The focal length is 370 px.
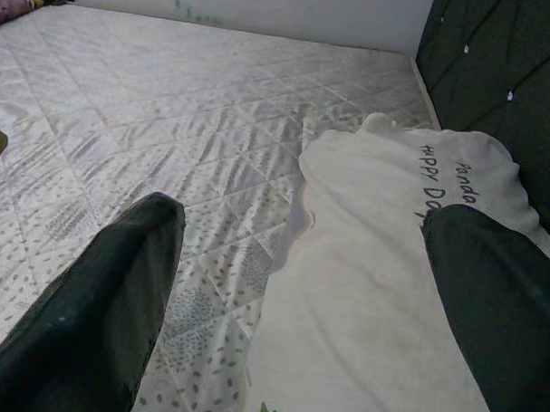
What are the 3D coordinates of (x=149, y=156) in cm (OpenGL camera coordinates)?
(-24.2, 9.6, -70.6)

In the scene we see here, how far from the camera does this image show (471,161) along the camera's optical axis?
481mm

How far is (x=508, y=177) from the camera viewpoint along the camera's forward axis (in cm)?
47.7

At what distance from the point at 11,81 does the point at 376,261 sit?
3.164 ft

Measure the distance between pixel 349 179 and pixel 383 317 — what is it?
202 mm

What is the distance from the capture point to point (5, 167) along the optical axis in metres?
0.65

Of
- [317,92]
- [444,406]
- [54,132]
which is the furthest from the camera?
[317,92]

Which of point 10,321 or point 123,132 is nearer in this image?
point 10,321

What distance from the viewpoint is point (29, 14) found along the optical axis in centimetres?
123.2

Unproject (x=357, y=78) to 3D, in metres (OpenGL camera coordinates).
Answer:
(0.239, 0.371, -1.065)

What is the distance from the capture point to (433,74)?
995mm

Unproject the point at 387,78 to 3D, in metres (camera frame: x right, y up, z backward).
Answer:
(0.330, 0.376, -1.079)

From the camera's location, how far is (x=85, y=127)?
758 mm

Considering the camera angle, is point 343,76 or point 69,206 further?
point 343,76

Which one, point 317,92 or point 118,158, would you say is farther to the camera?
point 317,92

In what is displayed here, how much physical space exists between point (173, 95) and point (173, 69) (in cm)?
15.8

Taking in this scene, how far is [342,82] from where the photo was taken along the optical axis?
1.04 m

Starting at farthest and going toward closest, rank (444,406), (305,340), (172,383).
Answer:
1. (172,383)
2. (305,340)
3. (444,406)

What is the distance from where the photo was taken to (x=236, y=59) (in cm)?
110.3

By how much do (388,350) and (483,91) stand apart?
59.8 cm

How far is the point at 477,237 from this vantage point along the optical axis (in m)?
0.08

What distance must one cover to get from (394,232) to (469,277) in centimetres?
30.7

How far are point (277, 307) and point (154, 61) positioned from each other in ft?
2.99
